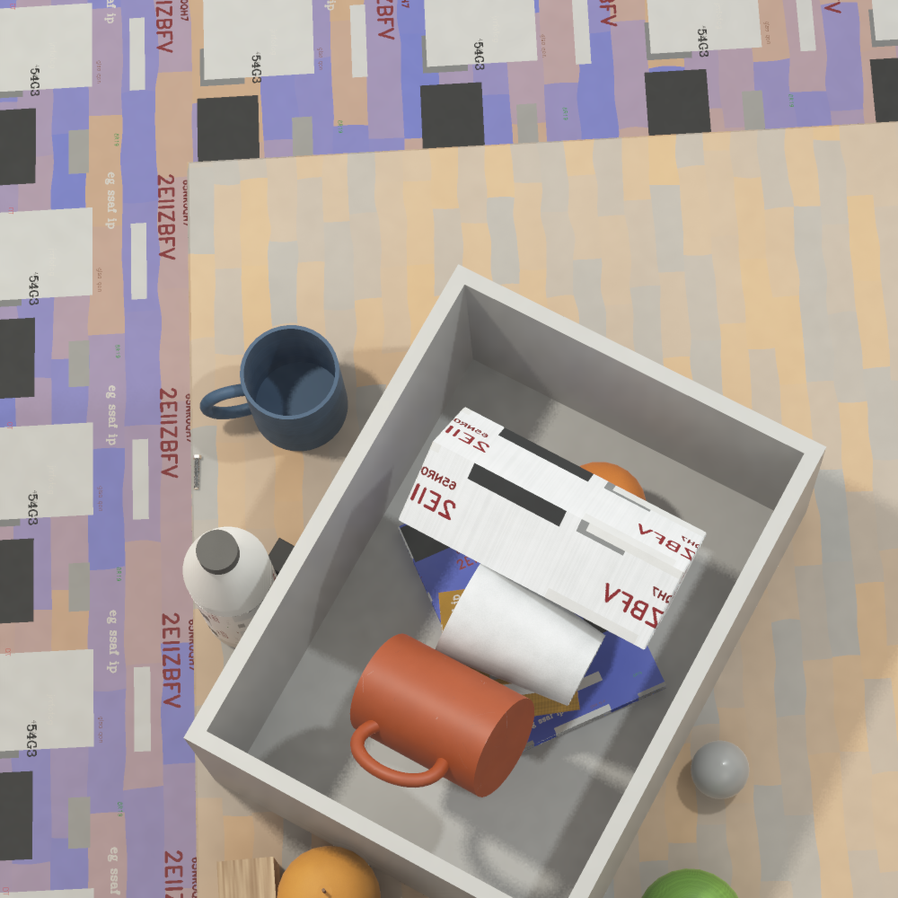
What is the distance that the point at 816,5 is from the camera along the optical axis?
3.17 metres

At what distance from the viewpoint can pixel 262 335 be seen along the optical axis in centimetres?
201.7

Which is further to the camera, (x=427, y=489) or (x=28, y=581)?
(x=28, y=581)

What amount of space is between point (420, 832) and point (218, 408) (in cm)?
36.6

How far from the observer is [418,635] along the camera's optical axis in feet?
6.64

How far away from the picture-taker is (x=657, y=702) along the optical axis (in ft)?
6.56

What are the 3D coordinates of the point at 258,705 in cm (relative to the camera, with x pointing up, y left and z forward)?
(-19.1, 14.2, 195.6)

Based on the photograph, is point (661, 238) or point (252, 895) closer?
point (252, 895)

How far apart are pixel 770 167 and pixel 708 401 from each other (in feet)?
1.03

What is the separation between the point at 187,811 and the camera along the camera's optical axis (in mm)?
2919

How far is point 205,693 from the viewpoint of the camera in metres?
2.02

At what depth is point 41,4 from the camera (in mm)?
3222

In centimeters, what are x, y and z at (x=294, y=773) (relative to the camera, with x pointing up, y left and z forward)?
(-24.6, 11.7, 199.6)

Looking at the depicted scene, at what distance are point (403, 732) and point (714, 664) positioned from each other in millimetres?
229

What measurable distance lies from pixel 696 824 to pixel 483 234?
50.4 cm

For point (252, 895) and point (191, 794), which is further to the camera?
point (191, 794)

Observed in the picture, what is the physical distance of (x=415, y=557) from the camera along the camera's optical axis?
2.03m
